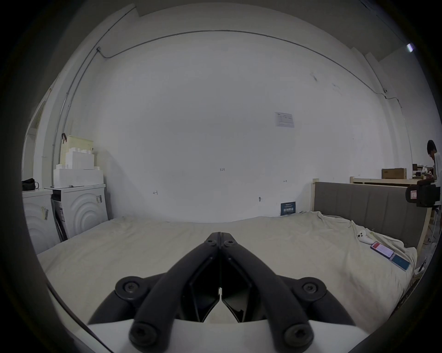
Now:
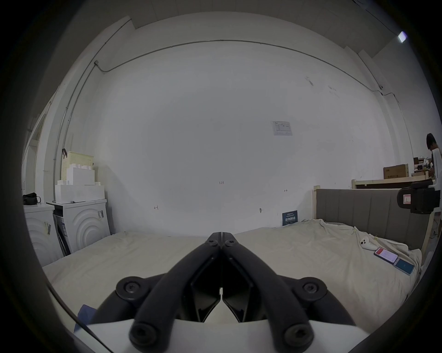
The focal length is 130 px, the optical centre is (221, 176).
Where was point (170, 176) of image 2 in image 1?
[171, 161]
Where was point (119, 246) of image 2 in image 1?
[117, 231]
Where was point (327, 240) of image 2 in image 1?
[324, 231]
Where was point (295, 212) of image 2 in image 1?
[294, 203]
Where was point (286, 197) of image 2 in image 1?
[285, 188]
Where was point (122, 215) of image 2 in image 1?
[120, 200]
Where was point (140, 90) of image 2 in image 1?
[144, 75]
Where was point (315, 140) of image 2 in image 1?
[316, 135]
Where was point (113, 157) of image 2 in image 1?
[114, 142]
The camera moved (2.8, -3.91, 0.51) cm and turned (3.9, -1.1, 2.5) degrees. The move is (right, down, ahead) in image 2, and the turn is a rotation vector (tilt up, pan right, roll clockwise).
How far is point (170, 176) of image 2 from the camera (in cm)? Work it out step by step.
In image 1: (171, 161)
Lens distortion: small
Corrected for the turn = (171, 161) rotated by (-3.9, 1.1, -2.5) degrees = (174, 172)
Shift in x = 174 − 170 = 4 px, too small to triangulate
Estimated depth ≈ 114.3 cm
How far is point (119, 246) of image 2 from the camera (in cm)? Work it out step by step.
In image 1: (117, 231)
Lens distortion: too large to triangulate
Estimated depth ≈ 68.2 cm
